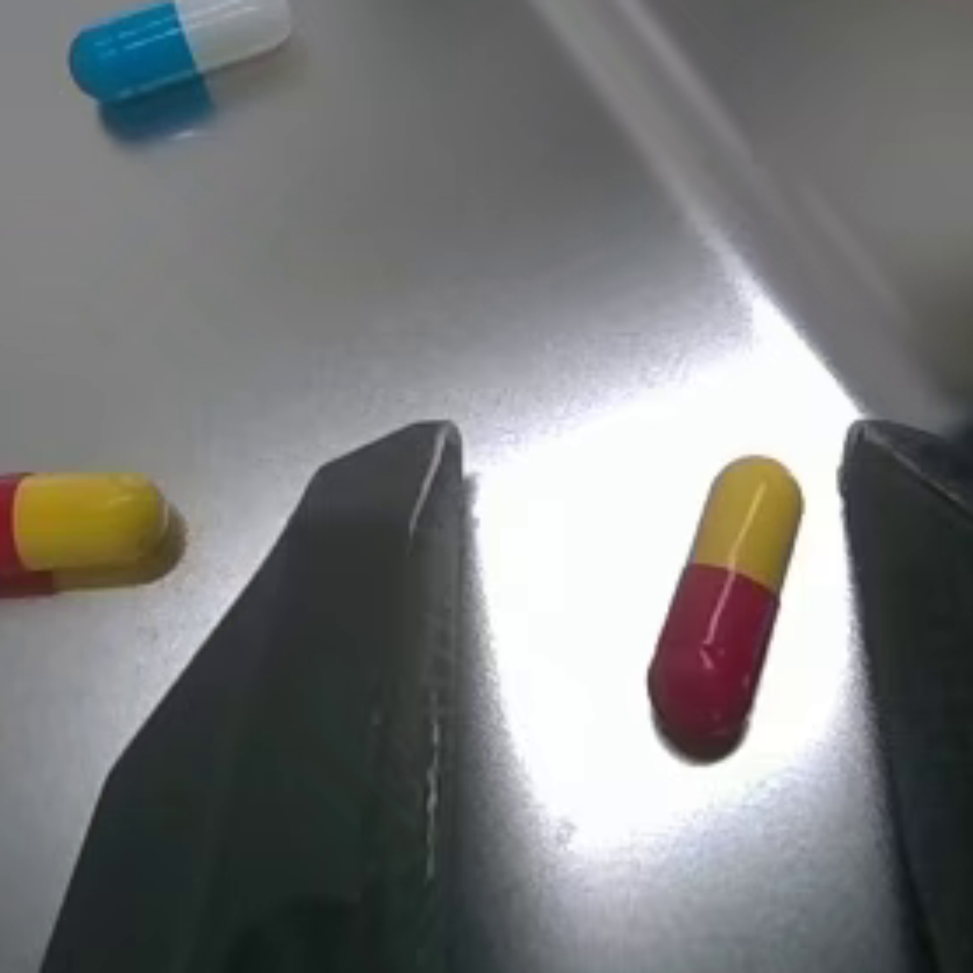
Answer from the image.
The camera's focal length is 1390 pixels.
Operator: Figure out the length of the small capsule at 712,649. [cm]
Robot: 2.2 centimetres.
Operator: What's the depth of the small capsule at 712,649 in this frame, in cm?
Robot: 9.4 centimetres.
